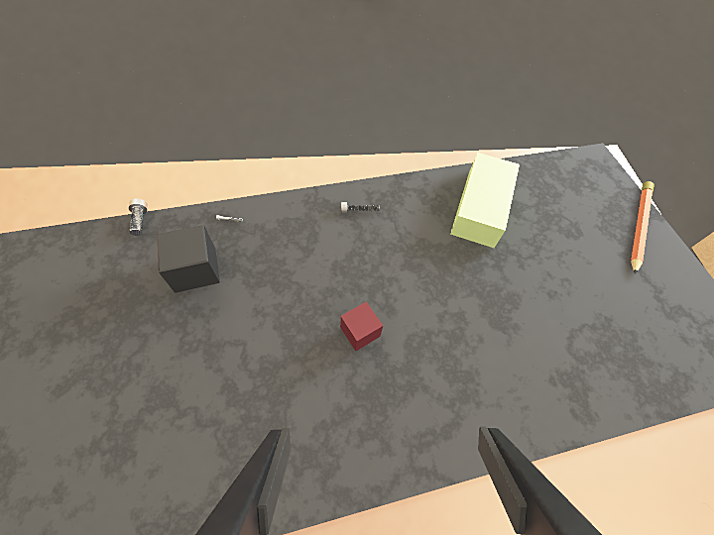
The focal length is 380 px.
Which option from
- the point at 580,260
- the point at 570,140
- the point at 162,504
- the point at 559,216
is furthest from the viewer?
the point at 570,140

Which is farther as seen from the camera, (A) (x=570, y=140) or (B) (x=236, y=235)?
(A) (x=570, y=140)

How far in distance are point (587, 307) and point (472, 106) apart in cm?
179.1

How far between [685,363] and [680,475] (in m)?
0.09

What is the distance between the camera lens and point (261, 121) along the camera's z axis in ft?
5.77

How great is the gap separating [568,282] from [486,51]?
2.23 meters

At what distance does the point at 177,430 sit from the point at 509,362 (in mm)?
257

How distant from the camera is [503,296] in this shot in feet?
1.12

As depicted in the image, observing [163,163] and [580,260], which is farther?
[163,163]

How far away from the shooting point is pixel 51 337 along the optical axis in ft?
0.99

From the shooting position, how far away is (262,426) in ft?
0.91

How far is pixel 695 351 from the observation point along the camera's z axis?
32.2 cm

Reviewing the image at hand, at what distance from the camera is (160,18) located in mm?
2162

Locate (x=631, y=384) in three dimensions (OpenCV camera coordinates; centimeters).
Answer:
(21.8, 9.3, 30.5)

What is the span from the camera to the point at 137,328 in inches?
12.20

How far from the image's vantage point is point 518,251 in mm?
366

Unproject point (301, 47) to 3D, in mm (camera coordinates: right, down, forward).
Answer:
(-299, -1199, 2080)
